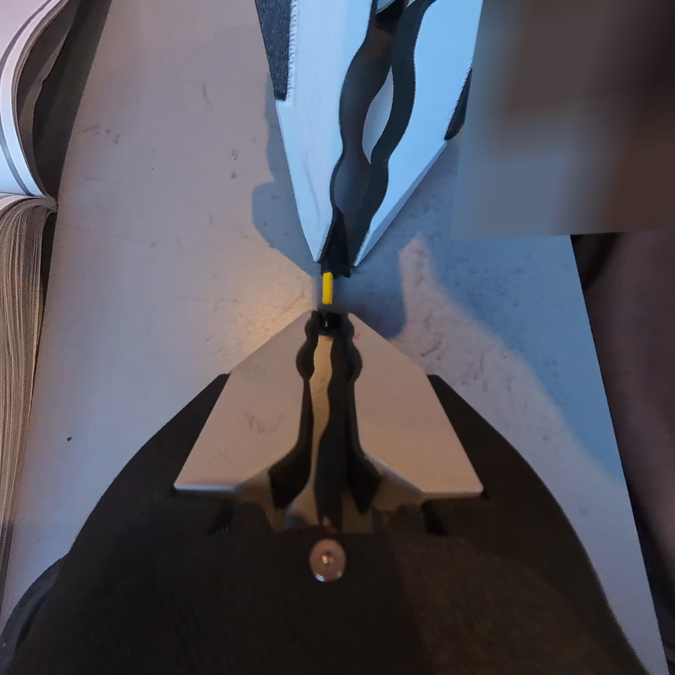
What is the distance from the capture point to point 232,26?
19.5 cm

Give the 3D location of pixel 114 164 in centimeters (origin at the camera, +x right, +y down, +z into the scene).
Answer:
(-11.3, -8.7, 15.5)

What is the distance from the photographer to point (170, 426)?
0.077m

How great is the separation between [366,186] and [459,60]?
7.2cm

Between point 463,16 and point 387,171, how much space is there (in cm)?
4.9

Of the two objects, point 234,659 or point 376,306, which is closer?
point 234,659

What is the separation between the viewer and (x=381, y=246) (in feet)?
0.573

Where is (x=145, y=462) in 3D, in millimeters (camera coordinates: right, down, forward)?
(-43, 28, 68)

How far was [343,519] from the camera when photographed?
133 mm

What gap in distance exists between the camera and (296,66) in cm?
10.2

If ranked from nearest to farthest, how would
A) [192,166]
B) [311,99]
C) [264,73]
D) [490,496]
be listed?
[490,496] < [311,99] < [192,166] < [264,73]

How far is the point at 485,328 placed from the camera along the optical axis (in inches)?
6.84

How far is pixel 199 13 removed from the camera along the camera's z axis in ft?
0.631

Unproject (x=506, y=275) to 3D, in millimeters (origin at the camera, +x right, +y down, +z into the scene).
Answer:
(101, -36, 187)

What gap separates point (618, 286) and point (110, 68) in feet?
1.036

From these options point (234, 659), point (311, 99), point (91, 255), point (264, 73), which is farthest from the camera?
point (264, 73)

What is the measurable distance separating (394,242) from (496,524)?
149 mm

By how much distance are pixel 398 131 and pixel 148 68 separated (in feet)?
0.512

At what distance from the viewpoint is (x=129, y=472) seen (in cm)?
6.5

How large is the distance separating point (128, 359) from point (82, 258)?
53 mm

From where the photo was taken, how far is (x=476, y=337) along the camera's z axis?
171mm

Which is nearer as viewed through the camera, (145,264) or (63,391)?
(63,391)

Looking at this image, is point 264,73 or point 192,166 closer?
point 192,166
